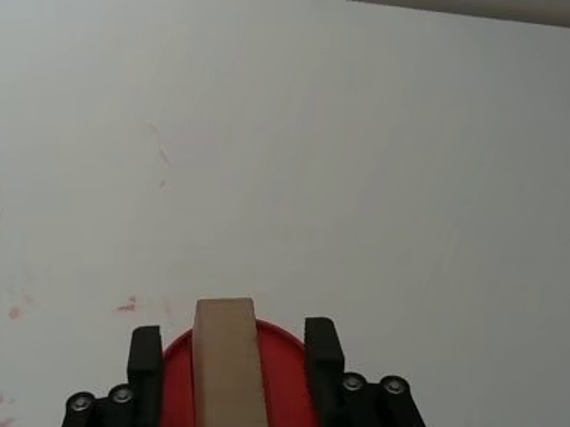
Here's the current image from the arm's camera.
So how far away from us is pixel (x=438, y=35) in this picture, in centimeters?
31.9 centimetres

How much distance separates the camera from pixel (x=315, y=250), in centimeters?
25.1 centimetres

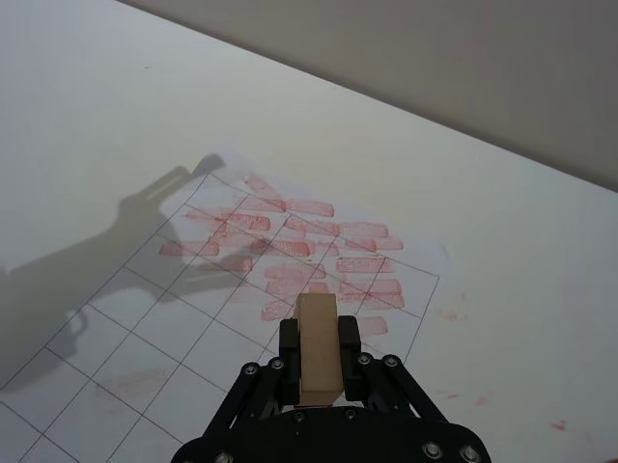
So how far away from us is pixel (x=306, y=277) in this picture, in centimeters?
26.5 centimetres

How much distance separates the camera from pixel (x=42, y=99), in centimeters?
35.3 centimetres

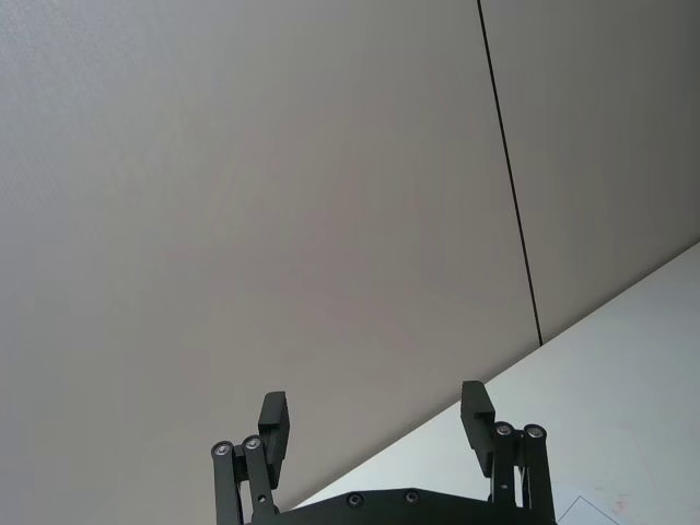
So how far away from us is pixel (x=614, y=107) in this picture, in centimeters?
51.3 centimetres

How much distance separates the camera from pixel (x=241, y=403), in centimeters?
35.9 centimetres

